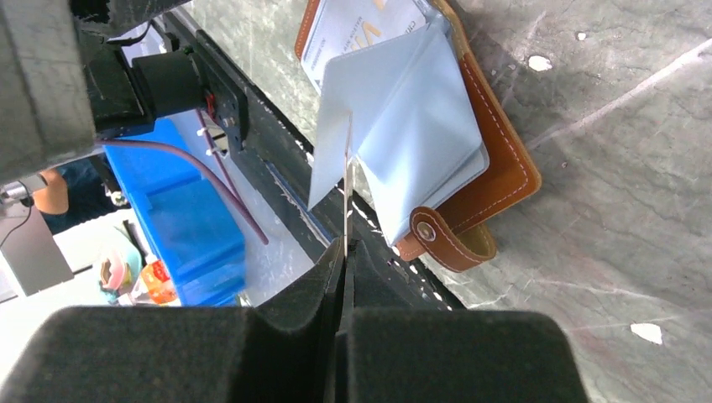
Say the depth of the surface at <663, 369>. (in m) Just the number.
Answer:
0.134
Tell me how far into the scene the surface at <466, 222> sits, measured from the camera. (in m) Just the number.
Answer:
0.160
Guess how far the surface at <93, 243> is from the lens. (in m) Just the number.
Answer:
2.845
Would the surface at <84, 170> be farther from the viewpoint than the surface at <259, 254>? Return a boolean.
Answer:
True
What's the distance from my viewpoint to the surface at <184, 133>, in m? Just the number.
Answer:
0.599
